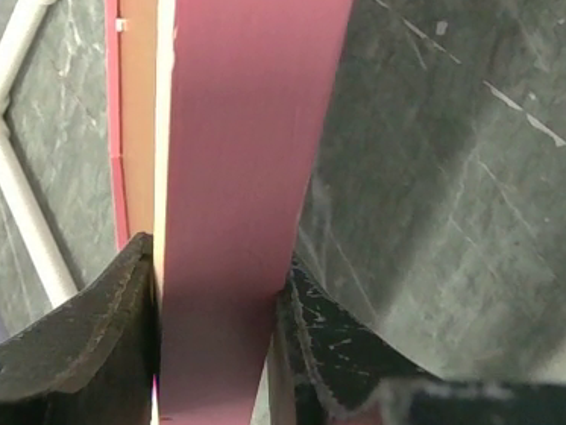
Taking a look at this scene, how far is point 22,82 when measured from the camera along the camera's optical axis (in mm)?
633

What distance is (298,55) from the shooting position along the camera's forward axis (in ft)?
0.250

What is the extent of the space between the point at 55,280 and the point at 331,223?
29.4 cm

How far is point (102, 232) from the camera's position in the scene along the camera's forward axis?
56.0 cm

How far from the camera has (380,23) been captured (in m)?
0.366

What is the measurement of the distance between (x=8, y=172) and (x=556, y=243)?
498 millimetres

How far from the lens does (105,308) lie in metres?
0.098

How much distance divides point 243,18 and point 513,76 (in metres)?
0.279

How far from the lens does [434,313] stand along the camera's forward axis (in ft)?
1.187

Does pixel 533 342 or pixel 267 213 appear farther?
pixel 533 342

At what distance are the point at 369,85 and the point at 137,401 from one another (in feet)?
0.985

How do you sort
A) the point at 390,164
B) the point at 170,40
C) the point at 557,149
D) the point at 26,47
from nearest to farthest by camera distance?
the point at 170,40 → the point at 557,149 → the point at 390,164 → the point at 26,47

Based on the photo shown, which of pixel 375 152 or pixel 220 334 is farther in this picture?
pixel 375 152

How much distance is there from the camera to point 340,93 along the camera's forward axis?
0.388m

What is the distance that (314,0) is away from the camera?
7.1cm

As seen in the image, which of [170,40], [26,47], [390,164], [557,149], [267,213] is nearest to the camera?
[170,40]

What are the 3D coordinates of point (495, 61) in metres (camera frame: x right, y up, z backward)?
(0.105, 0.075, -0.326)

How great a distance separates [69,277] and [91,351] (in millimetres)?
530

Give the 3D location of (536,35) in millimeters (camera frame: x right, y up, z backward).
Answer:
(120, 84, -312)

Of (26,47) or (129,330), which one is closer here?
(129,330)

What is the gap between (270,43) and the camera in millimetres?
74

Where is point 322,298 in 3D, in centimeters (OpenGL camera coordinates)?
(0.6, -1.4, -10.6)

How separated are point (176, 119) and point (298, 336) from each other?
3.4cm
